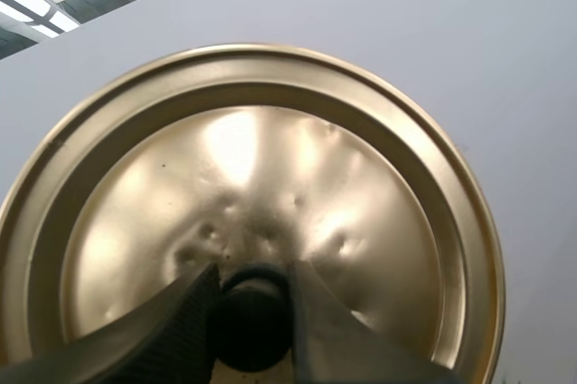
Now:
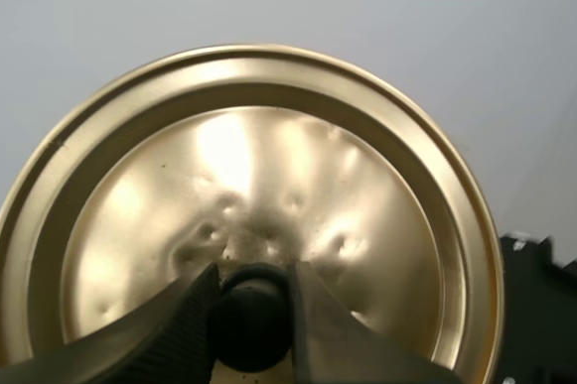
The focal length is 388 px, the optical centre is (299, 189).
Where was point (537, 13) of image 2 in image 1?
[563, 105]
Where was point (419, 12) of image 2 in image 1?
[449, 99]
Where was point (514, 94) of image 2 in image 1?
[541, 180]
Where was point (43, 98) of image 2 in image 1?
hidden
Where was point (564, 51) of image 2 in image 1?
out of view
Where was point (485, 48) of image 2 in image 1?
[511, 135]
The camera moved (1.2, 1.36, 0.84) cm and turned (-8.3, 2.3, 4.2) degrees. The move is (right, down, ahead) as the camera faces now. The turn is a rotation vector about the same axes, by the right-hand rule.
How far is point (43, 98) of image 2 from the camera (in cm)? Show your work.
Same point in image 1: hidden, so can't triangulate
Depth by eye: about 32.8 cm
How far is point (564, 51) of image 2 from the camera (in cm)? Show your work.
Same point in image 1: out of view, so can't triangulate
Depth by eye: about 43.6 cm
